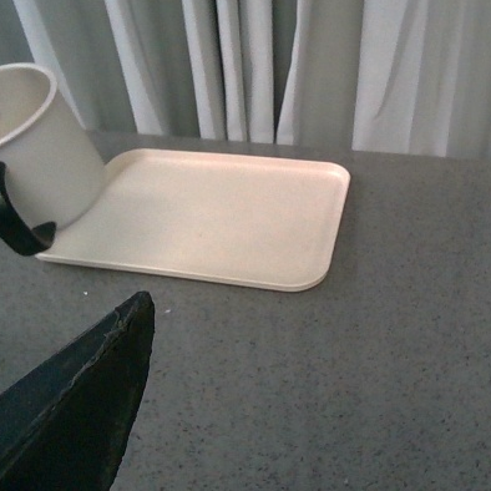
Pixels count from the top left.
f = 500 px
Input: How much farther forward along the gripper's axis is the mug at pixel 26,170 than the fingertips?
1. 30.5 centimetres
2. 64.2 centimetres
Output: 1
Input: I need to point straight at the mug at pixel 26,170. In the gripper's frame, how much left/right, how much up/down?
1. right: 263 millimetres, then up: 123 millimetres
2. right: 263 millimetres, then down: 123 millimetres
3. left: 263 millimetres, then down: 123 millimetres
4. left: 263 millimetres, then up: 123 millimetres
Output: 3
